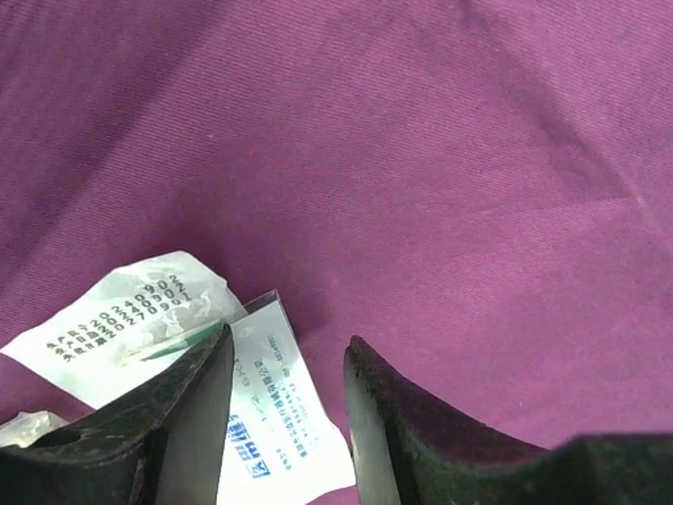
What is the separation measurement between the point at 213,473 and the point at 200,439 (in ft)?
0.067

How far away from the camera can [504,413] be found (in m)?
0.212

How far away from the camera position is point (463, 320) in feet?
0.571

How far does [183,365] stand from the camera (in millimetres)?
109

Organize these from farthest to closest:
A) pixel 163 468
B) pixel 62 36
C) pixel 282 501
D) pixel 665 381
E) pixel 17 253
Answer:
pixel 665 381
pixel 282 501
pixel 17 253
pixel 62 36
pixel 163 468

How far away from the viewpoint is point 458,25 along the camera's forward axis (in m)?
0.119

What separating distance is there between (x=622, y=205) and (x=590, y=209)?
11 millimetres

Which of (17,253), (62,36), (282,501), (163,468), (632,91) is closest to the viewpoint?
(163,468)

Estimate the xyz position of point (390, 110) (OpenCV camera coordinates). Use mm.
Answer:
(13, -34, 126)

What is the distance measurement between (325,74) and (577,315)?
0.128 m

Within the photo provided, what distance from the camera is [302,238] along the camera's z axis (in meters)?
0.140

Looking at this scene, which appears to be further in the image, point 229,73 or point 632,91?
point 632,91

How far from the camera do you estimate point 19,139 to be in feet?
0.347

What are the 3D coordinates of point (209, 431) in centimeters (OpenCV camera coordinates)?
(-2.7, 3.8, 10.7)

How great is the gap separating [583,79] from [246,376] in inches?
4.73

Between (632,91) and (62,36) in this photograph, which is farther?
(632,91)

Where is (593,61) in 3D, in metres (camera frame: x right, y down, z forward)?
(0.062, -0.046, 0.133)

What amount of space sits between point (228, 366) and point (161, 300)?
0.025 m

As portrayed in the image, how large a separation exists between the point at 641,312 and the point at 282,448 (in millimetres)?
140

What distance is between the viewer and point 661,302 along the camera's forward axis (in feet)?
0.644

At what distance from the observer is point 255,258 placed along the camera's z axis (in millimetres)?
139

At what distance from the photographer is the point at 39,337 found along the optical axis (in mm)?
130

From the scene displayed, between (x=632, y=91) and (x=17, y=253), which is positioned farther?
(x=632, y=91)
